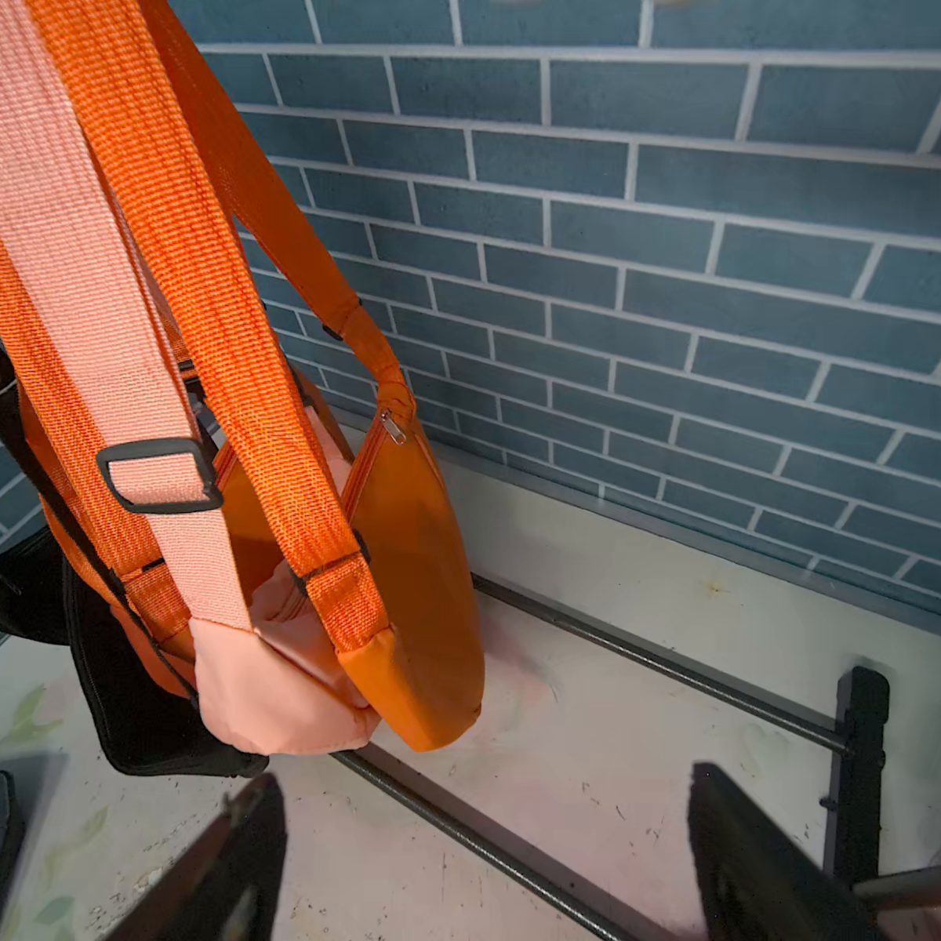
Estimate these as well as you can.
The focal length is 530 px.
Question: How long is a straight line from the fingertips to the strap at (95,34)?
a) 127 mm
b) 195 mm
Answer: b

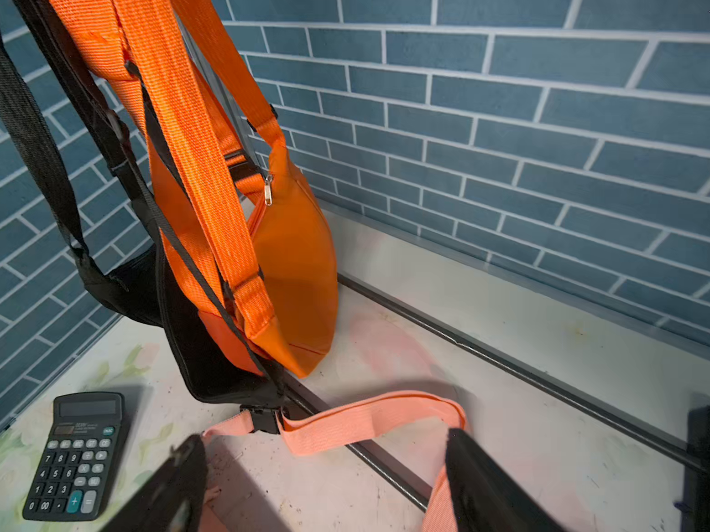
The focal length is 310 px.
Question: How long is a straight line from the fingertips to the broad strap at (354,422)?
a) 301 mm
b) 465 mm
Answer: a

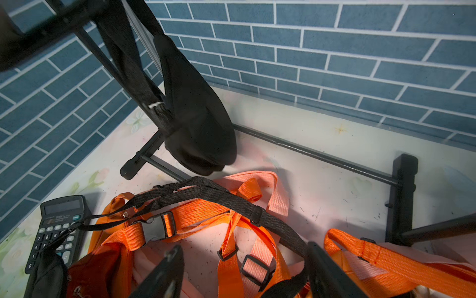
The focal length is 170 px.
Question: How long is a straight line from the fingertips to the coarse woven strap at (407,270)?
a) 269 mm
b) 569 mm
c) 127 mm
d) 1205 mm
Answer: a

